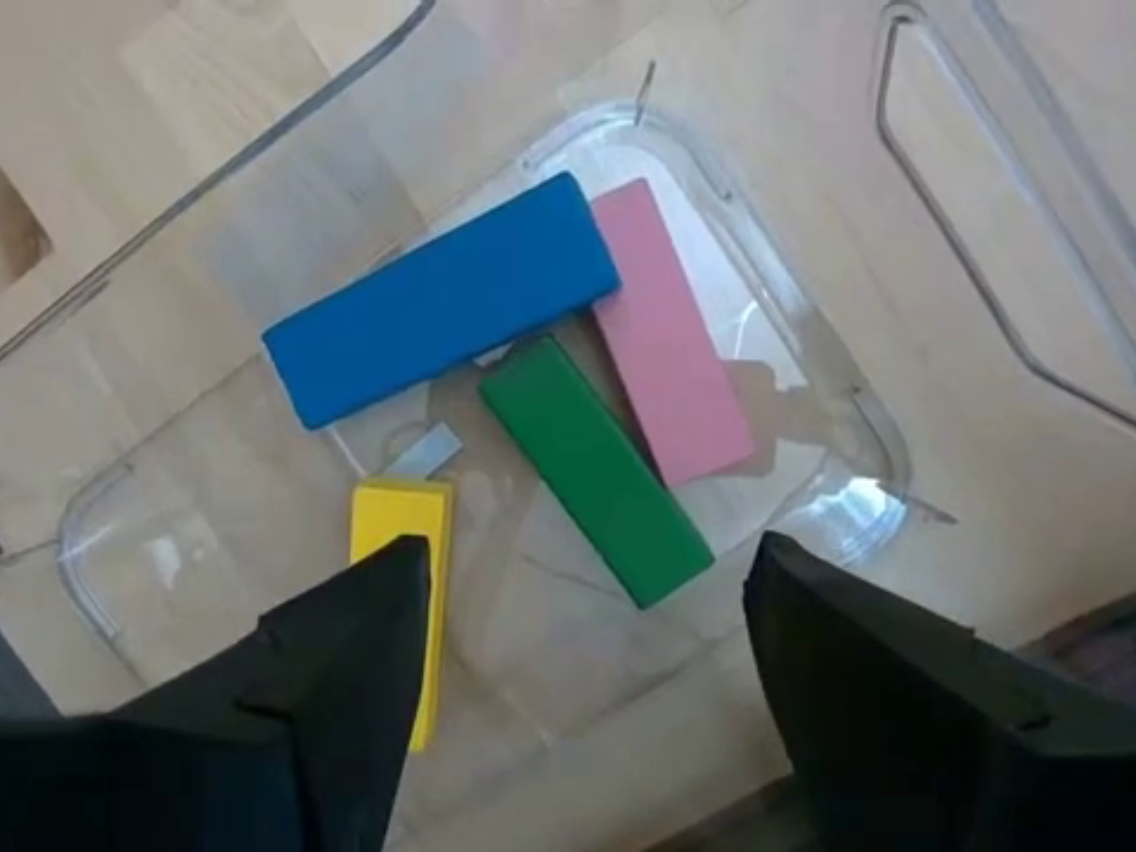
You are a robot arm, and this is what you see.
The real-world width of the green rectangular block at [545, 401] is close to two centimetres.
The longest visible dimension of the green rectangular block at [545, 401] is seven centimetres.
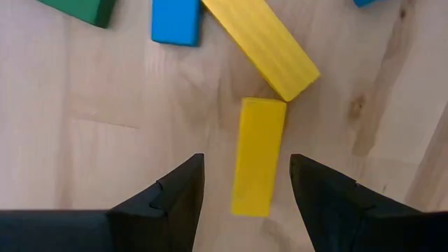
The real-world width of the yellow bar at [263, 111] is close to two centimetres.
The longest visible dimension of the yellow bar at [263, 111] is seven centimetres.
